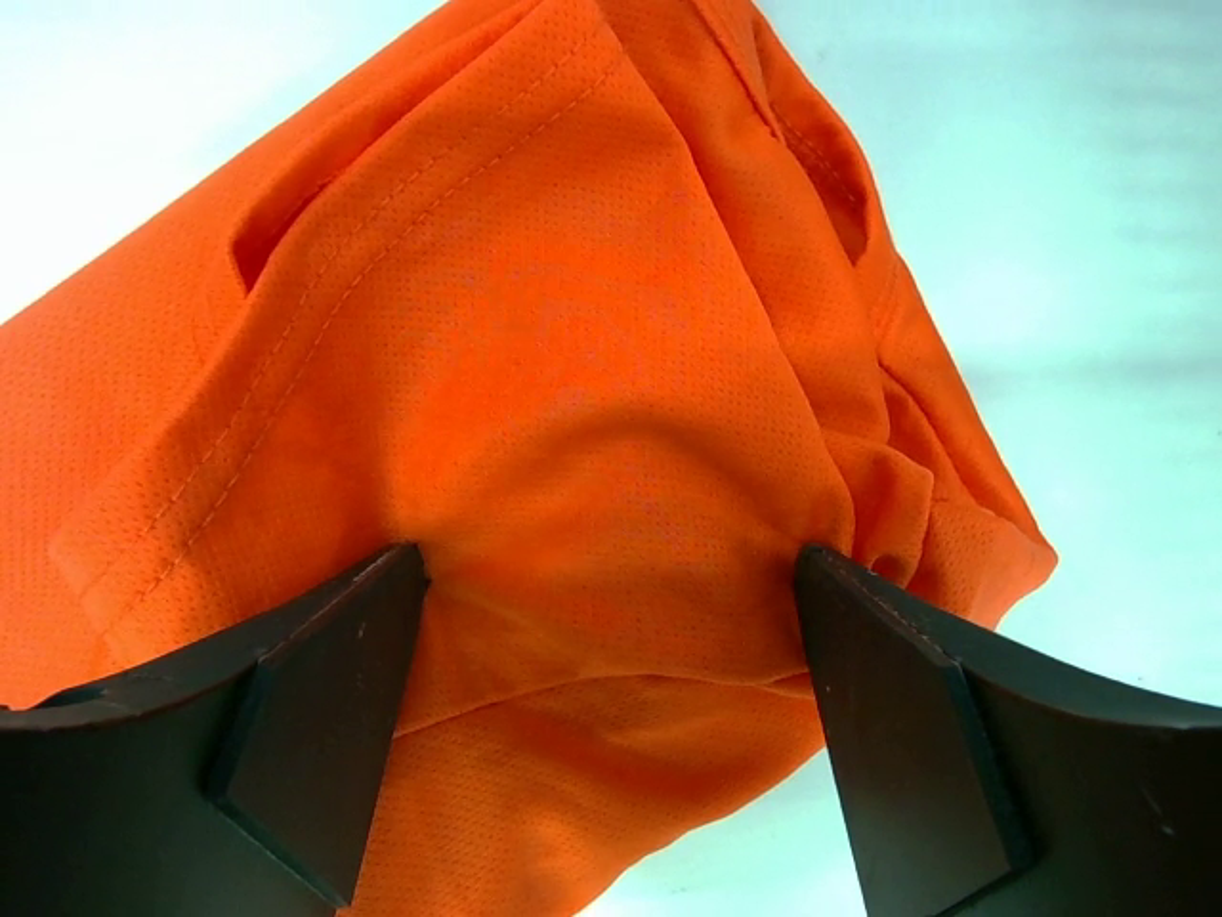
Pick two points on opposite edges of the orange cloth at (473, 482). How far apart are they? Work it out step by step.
Real size: about 15.2 cm
Edges: (239, 157), (716, 818)
Apparent size = sqrt((716 - 239)^2 + (818 - 157)^2) = 815 px
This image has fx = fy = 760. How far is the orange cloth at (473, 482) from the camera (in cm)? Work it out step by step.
Distance = focal length * real size / apparent size = 760 * 15.2 / 815 = 14.2 cm
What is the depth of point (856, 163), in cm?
15.0
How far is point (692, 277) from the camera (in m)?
0.137
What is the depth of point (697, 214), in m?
0.139
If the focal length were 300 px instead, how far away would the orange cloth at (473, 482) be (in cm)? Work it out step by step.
Distance = focal length * real size / apparent size = 300 * 15.2 / 815 = 5.6 cm
